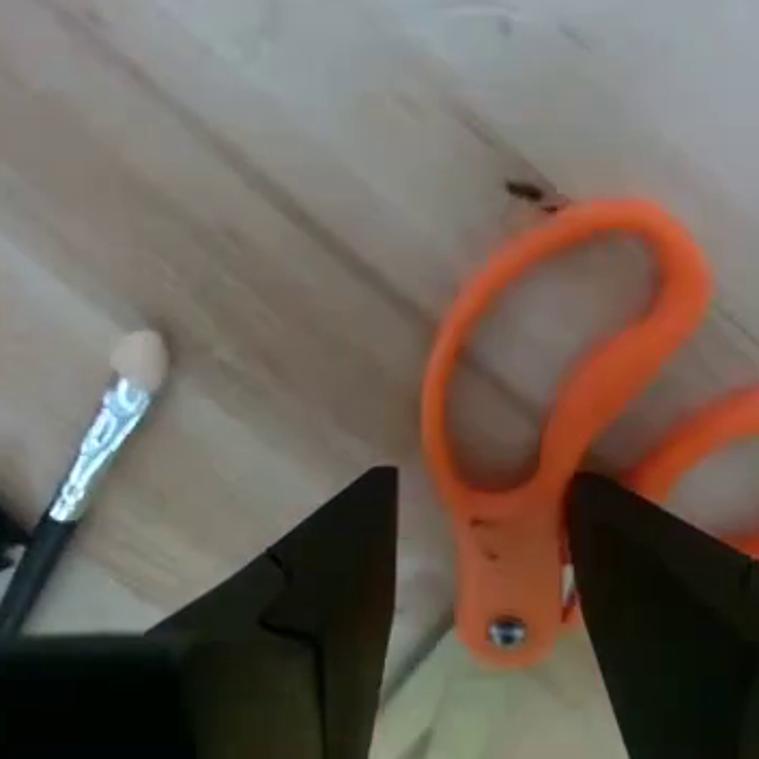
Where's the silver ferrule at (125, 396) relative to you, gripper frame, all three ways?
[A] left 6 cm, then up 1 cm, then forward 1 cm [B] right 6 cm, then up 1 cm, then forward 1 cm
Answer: A
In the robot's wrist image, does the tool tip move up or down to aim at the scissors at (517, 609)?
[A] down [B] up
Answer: A
